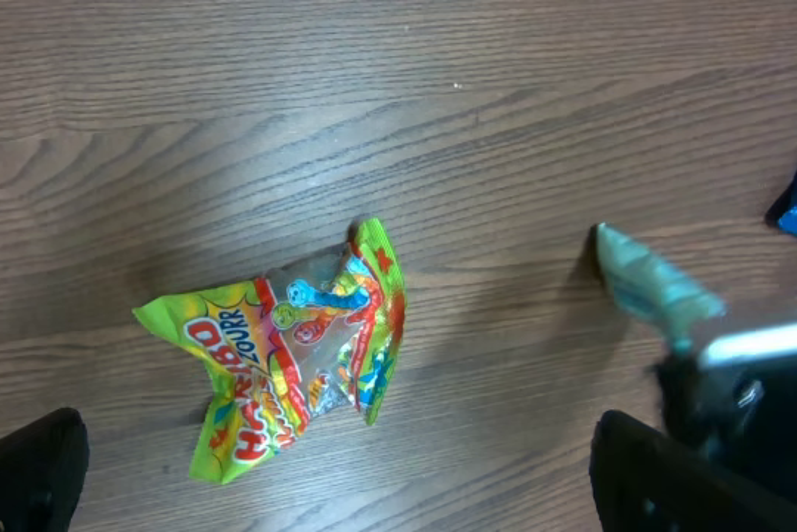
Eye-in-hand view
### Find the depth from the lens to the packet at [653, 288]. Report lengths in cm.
31.7 centimeters

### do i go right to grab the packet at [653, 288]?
yes

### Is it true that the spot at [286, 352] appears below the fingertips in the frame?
no

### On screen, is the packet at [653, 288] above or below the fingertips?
above

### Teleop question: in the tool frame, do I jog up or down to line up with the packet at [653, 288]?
down

